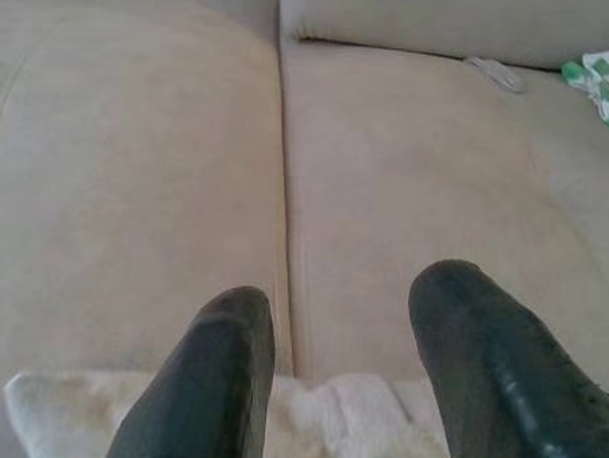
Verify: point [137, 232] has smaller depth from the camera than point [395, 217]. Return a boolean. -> True
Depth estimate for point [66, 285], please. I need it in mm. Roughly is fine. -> 384 mm.
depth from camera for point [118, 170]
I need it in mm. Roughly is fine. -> 491 mm.
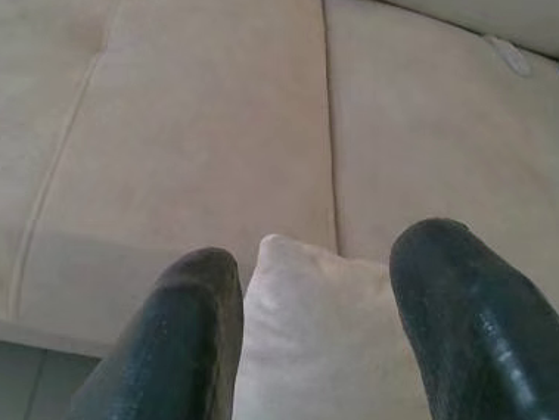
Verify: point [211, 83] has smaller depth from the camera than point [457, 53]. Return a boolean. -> True
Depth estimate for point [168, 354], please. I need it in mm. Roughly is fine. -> 64 mm.
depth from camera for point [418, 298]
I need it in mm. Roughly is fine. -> 90 mm.
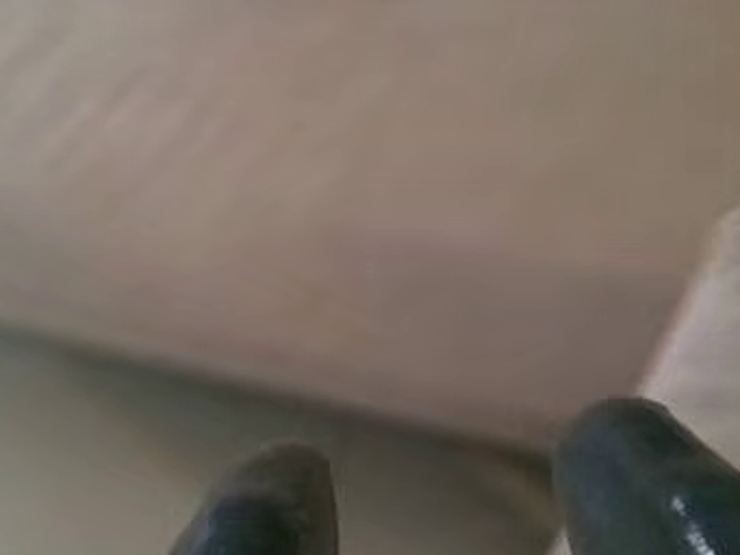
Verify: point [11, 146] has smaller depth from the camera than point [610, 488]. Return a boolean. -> False
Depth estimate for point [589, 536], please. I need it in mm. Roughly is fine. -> 90 mm.
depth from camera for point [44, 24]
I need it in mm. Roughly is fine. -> 536 mm.
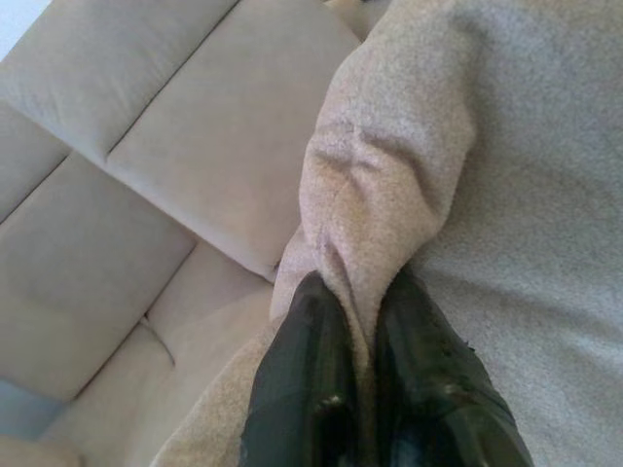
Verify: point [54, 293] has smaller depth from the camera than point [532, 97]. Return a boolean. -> False
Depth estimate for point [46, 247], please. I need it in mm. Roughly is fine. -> 914 mm.
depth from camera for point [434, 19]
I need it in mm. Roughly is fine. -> 78 mm.
